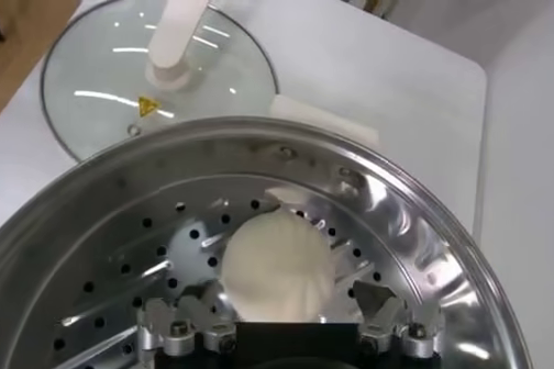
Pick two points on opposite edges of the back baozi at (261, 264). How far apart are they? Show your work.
True size ≈ 7.7 cm
Edge pixels: (221, 264), (334, 264)
Size in the image = 334 − 221 = 113 px
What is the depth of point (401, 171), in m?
0.213
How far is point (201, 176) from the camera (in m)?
0.257
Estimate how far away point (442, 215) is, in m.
0.210
